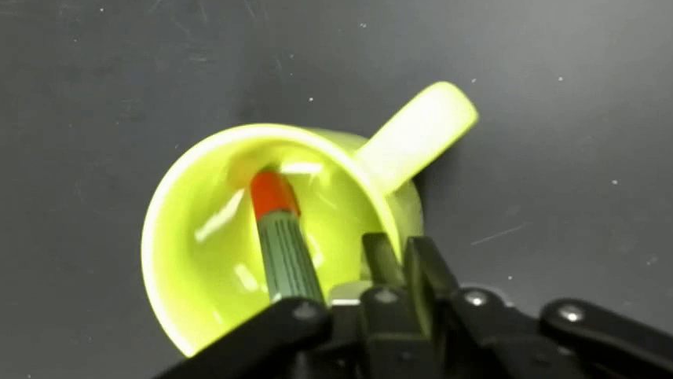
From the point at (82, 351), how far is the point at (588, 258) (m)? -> Around 0.265 metres
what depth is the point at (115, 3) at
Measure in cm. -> Around 29.0 centimetres
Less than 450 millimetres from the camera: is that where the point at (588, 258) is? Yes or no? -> Yes
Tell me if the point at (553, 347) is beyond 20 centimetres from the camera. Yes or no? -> No
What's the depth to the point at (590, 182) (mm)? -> Around 246 millimetres
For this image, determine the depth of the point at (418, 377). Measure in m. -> Around 0.094 metres
